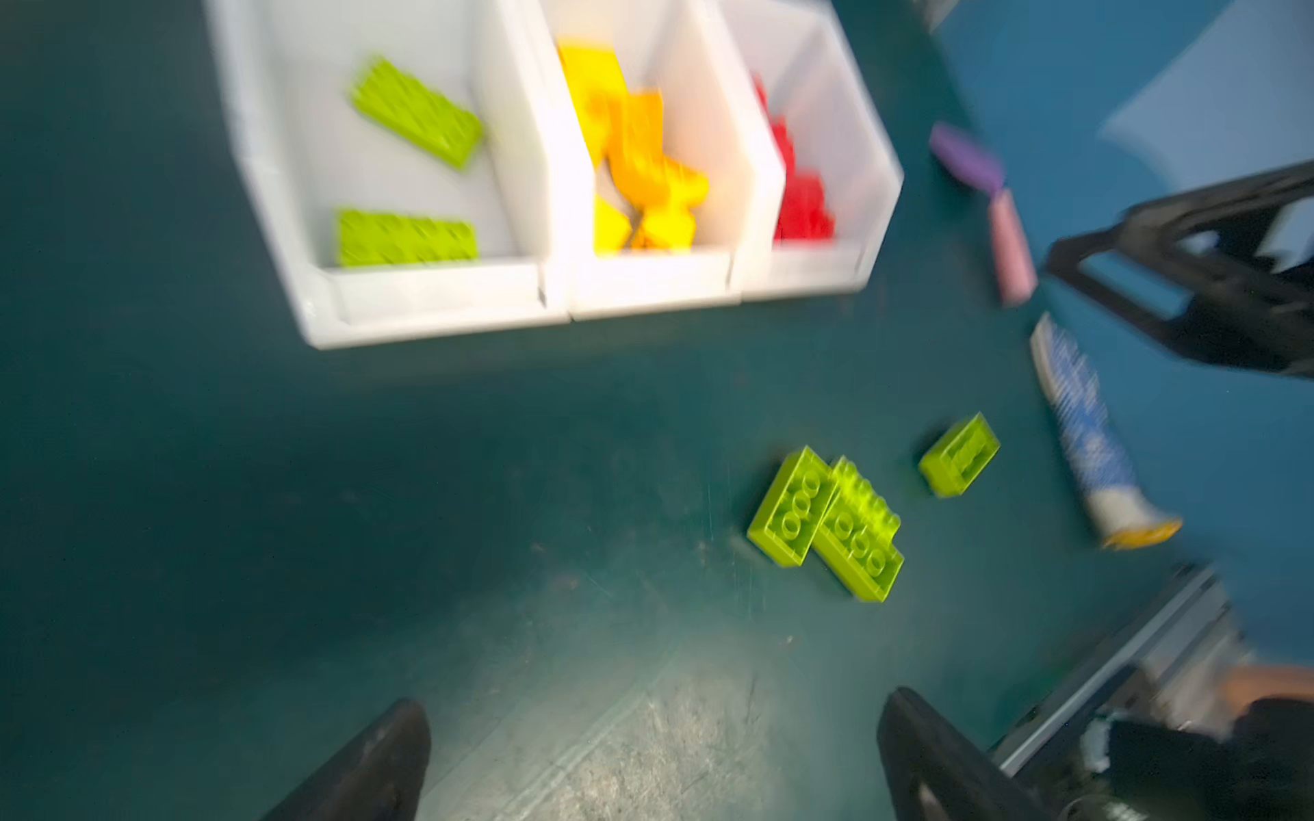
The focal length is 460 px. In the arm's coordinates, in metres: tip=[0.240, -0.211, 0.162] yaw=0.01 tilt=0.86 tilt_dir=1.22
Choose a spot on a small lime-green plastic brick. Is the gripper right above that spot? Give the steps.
Small lime-green plastic brick: pixel (390, 95)
Where the gripper would land: (525, 659)
Error right in the image ~ -0.097 m
Error up in the image ~ 0.269 m
Image right, in the arm's axes = (cos(yaw), sin(yaw)) = (cos(0.01), sin(0.01)) = (1.000, 0.010)
Image up, in the arm's axes = (-sin(yaw), cos(yaw)) = (-0.010, 1.000)
Move = error right * image right + error up * image up = -0.097 * (1.000, 0.010) + 0.269 * (-0.010, 1.000) = (-0.100, 0.268) m
Goal = tip + move = (0.240, -0.211) + (-0.100, 0.268) = (0.140, 0.057) m
Length of the move = sqrt((-0.100)**2 + 0.268**2) = 0.286 m
Lined up (within 0.02 m)? 0.286 >= 0.02, so no
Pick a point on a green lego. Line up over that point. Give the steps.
Green lego: pixel (376, 237)
Where the gripper would land: (525, 659)
Error right in the image ~ -0.089 m
Error up in the image ~ 0.181 m
Image right, in the arm's axes = (cos(yaw), sin(yaw)) = (cos(0.01), sin(0.01)) = (1.000, 0.010)
Image up, in the arm's axes = (-sin(yaw), cos(yaw)) = (-0.010, 1.000)
Move = error right * image right + error up * image up = -0.089 * (1.000, 0.010) + 0.181 * (-0.010, 1.000) = (-0.091, 0.180) m
Goal = tip + move = (0.240, -0.211) + (-0.091, 0.180) = (0.149, -0.031) m
Length of the move = sqrt((-0.091)**2 + 0.180**2) = 0.202 m
Lined up to begin with (within 0.02 m)? 0.202 >= 0.02, so no
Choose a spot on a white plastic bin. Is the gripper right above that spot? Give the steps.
White plastic bin: pixel (321, 161)
Where the gripper would land: (525, 659)
Error right in the image ~ -0.125 m
Error up in the image ~ 0.231 m
Image right, in the arm's axes = (cos(yaw), sin(yaw)) = (cos(0.01), sin(0.01)) = (1.000, 0.010)
Image up, in the arm's axes = (-sin(yaw), cos(yaw)) = (-0.010, 1.000)
Move = error right * image right + error up * image up = -0.125 * (1.000, 0.010) + 0.231 * (-0.010, 1.000) = (-0.127, 0.230) m
Goal = tip + move = (0.240, -0.211) + (-0.127, 0.230) = (0.113, 0.019) m
Length of the move = sqrt((-0.127)**2 + 0.230**2) = 0.263 m
Lined up (within 0.02 m)? 0.263 >= 0.02, so no
